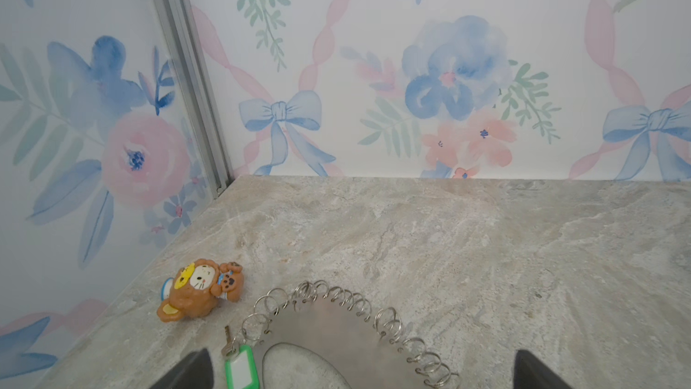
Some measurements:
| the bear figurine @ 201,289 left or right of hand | left |
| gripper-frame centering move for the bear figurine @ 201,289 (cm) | left: 14.1, down: 11.2 |
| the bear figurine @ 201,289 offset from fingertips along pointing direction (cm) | 14.5 |
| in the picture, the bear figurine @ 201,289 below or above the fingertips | above |
